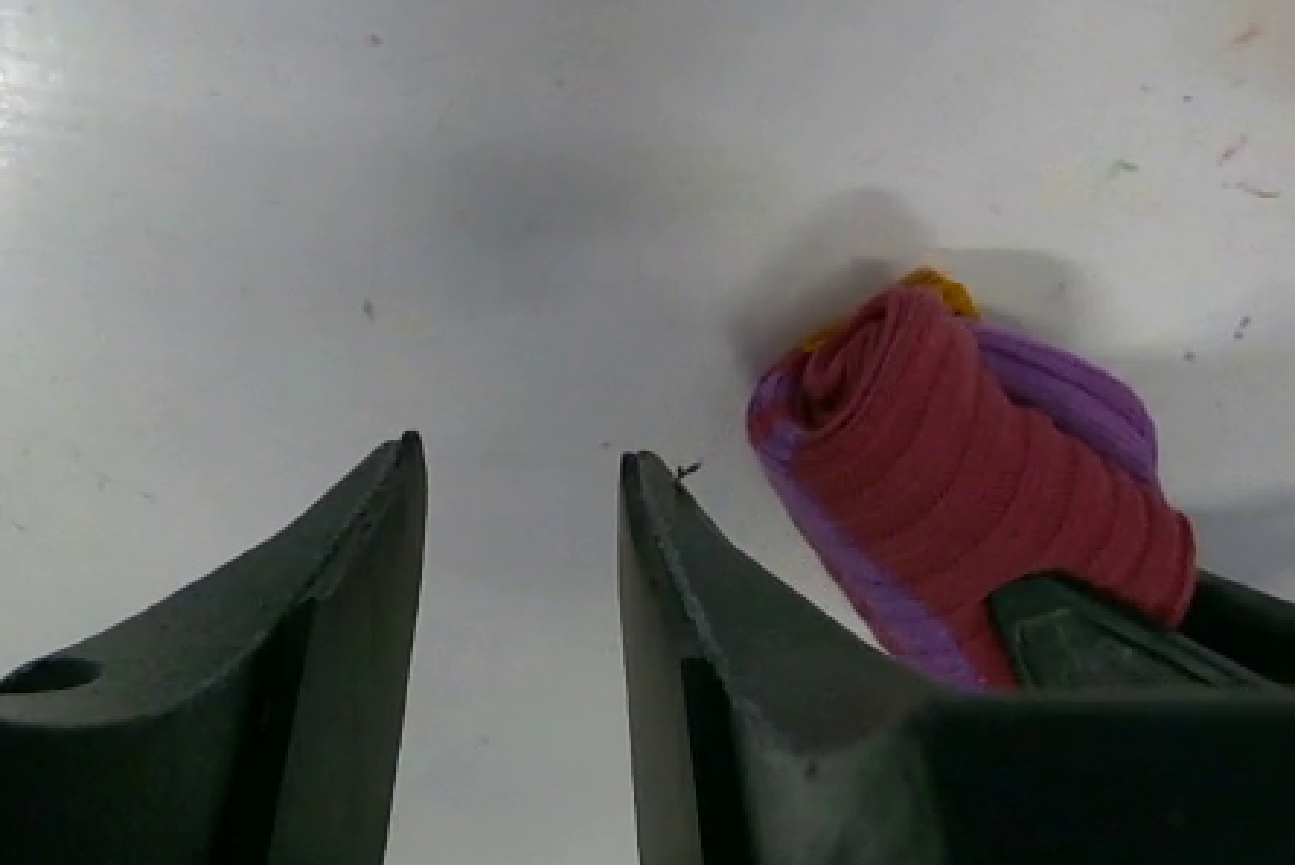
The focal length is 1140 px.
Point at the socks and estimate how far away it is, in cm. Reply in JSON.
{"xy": [950, 476], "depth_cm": 20.7}
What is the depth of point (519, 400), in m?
0.237
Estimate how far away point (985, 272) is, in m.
0.257
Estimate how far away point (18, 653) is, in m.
0.229
